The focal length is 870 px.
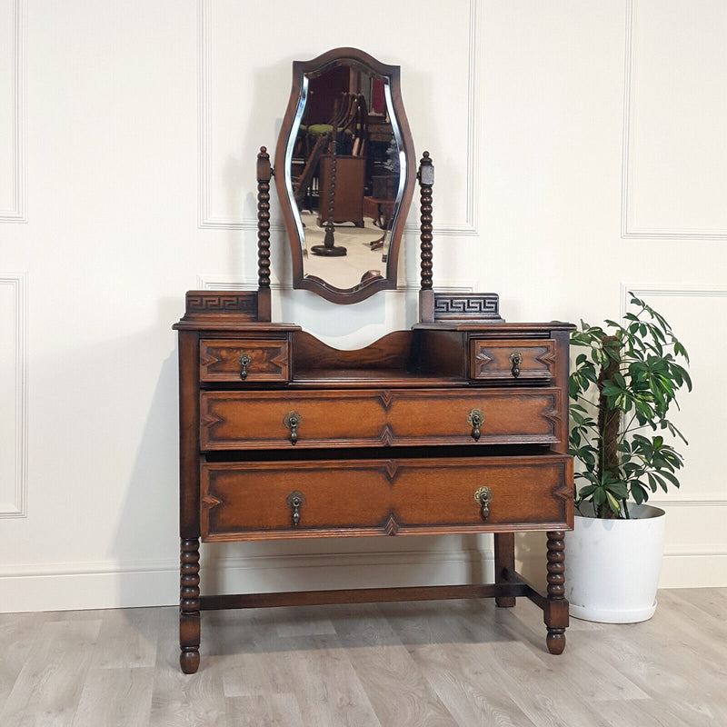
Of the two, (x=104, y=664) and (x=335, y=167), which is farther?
(x=335, y=167)

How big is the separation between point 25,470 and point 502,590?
1.48 m

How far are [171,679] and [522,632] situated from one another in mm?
984

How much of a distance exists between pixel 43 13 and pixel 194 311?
3.37 feet

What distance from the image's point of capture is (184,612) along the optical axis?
2.18 m

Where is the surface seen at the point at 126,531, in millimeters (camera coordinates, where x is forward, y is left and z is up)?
(2711, 741, -525)

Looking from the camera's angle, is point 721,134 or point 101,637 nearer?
point 101,637

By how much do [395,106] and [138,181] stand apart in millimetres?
826

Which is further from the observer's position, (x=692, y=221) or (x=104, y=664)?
(x=692, y=221)

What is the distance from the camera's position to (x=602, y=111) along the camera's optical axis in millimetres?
2896

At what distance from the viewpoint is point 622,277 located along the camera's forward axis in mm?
2930

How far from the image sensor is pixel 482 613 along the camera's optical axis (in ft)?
8.61

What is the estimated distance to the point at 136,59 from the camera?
266cm

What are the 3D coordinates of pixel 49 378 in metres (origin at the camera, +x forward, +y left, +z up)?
(2.66, 0.97, -0.05)

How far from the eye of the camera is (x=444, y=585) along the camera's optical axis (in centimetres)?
261

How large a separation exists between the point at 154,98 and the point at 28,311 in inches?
29.9

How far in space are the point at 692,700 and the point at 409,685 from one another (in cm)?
65

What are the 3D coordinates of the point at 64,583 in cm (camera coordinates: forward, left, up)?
(267, 92, -68)

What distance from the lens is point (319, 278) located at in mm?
2676

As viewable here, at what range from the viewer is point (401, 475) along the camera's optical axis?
2186 millimetres

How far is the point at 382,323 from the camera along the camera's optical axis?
9.17ft
